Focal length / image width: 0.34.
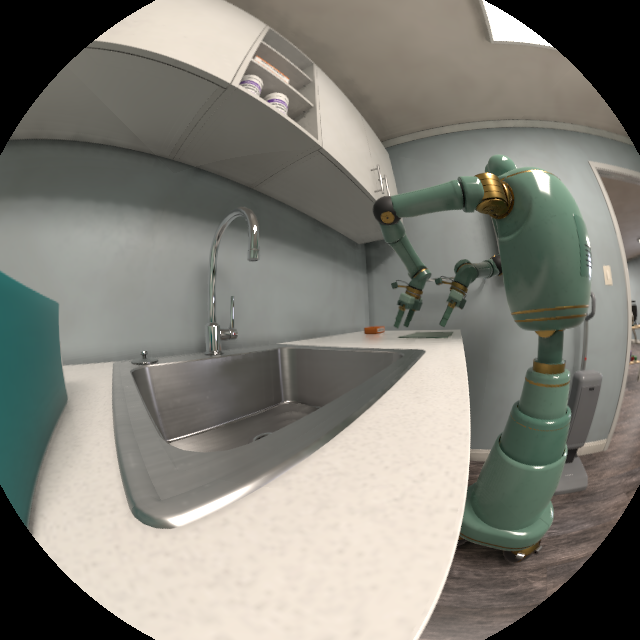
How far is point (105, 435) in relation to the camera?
0.289ft

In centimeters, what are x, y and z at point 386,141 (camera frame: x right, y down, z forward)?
(53.3, -143.1, 126.6)

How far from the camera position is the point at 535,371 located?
1.385ft

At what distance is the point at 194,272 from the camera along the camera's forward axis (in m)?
0.539

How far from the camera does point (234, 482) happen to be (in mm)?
78

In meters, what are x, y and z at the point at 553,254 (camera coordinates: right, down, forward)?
(0.569, -0.160, 0.287)

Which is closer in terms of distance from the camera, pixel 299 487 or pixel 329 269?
pixel 299 487

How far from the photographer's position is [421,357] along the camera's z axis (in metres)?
0.391

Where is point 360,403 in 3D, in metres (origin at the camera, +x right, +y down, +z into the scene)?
(0.037, 0.076, 0.184)

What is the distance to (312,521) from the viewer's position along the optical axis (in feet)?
0.198

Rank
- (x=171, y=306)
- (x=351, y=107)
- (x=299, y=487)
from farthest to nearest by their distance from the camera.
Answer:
(x=351, y=107)
(x=171, y=306)
(x=299, y=487)

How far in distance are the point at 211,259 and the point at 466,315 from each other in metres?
1.310

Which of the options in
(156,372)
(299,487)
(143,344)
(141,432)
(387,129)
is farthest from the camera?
(387,129)

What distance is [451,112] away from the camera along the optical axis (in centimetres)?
80.9

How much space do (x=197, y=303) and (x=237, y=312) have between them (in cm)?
14.2

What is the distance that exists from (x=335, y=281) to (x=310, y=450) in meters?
1.070

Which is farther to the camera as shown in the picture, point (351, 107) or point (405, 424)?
point (351, 107)

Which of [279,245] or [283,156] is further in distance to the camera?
[279,245]

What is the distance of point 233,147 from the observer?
1.484ft

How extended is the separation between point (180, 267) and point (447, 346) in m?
0.750

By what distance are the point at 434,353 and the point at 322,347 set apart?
313 millimetres

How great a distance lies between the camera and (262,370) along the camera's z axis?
1.915ft

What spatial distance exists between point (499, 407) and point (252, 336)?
1.442m
